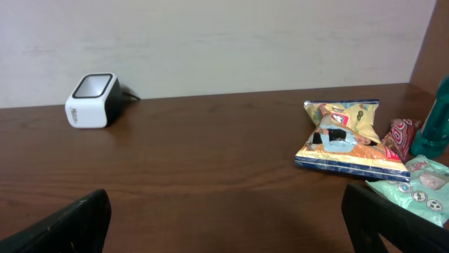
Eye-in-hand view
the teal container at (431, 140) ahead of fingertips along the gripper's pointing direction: 9.2 inches.
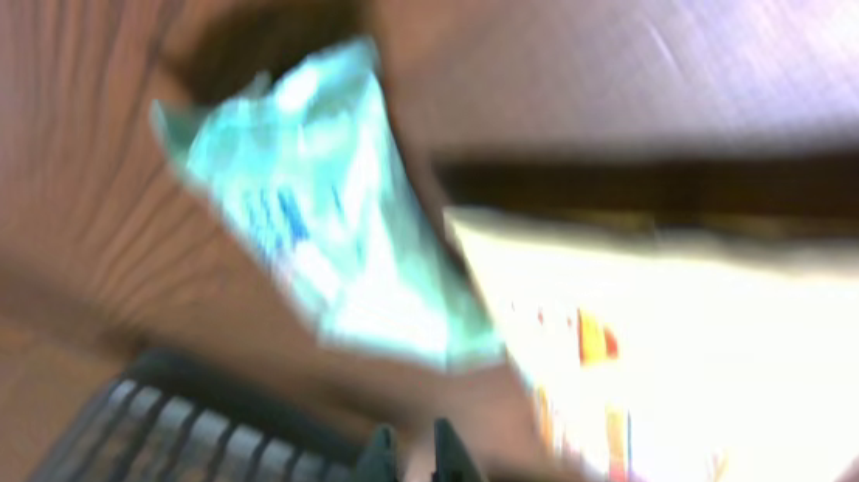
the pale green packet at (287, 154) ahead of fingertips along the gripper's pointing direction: 1.8 inches.
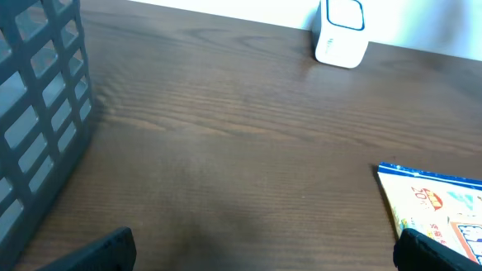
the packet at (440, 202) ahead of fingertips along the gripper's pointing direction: 6.2 inches.
